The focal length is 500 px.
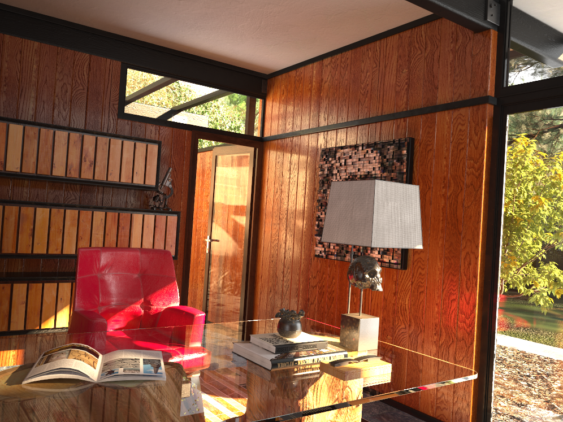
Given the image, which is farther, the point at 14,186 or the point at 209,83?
the point at 209,83

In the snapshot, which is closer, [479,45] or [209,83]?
[479,45]

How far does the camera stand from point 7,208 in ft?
10.9

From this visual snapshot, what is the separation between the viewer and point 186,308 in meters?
2.80

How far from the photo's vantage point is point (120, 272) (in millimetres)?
3009

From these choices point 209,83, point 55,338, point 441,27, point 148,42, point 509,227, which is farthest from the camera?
point 209,83

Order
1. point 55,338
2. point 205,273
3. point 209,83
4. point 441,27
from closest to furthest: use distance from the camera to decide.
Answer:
point 55,338, point 441,27, point 209,83, point 205,273

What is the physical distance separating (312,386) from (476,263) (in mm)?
1621

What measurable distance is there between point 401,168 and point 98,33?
8.35ft

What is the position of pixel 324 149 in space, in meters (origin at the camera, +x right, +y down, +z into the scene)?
(0.34, -0.48, 3.97)

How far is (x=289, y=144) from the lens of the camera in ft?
14.7

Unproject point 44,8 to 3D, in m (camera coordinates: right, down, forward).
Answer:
(-1.68, -1.44, 3.56)

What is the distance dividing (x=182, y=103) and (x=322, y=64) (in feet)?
4.11

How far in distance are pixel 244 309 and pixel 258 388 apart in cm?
326

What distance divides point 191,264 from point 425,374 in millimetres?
4393

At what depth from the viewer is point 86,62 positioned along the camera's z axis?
12.7 ft

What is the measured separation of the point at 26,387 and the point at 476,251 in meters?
2.36

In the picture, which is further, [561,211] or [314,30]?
[314,30]

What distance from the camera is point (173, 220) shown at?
3.98 meters

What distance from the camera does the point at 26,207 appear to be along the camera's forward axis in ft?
11.1

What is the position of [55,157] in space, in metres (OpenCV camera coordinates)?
(-1.56, -0.37, 3.47)

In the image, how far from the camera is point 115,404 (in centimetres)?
139

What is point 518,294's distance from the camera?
9.03ft
